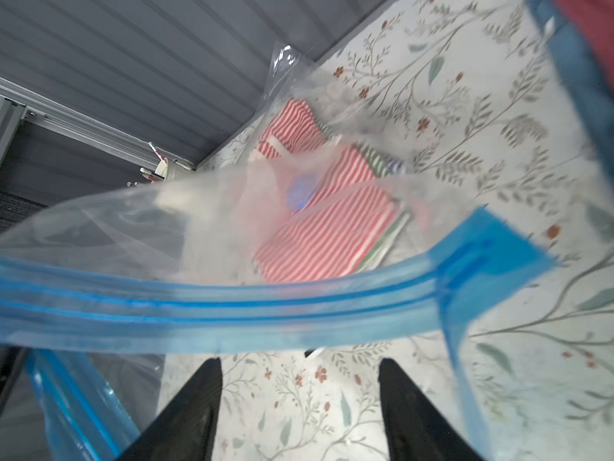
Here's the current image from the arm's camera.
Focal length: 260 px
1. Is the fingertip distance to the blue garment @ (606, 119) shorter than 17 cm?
No
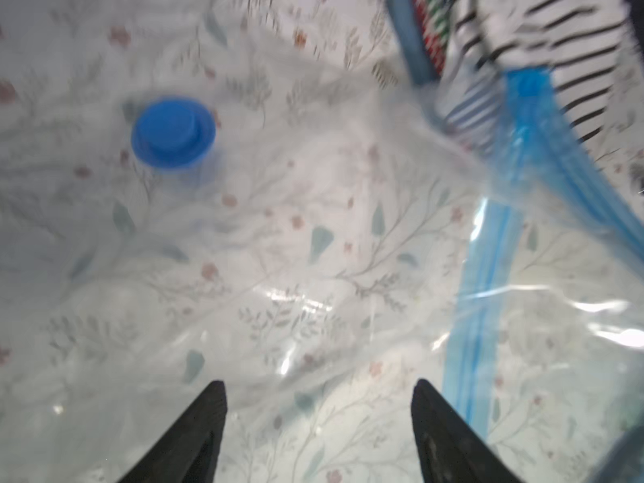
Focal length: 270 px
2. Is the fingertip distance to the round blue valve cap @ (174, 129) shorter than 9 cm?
No
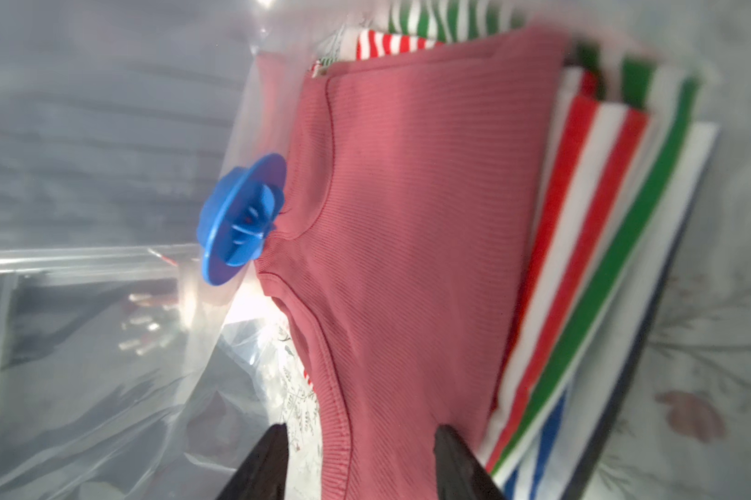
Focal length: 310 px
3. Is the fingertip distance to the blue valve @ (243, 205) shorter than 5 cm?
No
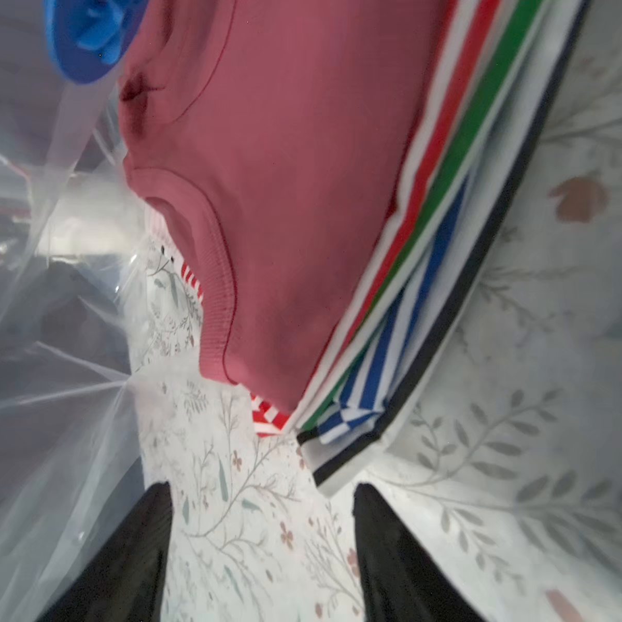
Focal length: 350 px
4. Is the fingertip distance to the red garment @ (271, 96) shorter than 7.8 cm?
No
